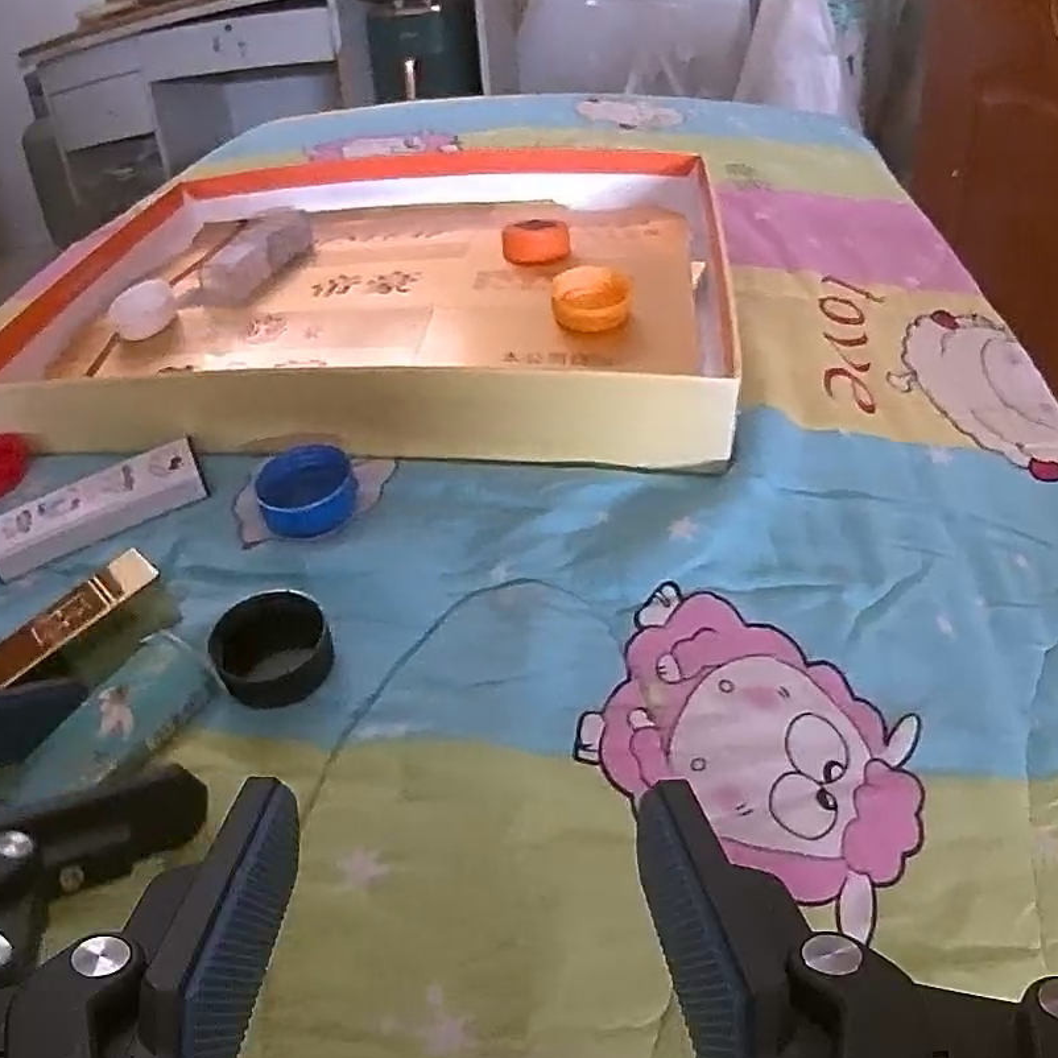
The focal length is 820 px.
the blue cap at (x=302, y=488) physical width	3cm
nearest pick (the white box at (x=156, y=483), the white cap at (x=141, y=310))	The white box
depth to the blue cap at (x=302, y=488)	24cm
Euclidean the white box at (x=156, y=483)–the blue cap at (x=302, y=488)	5cm
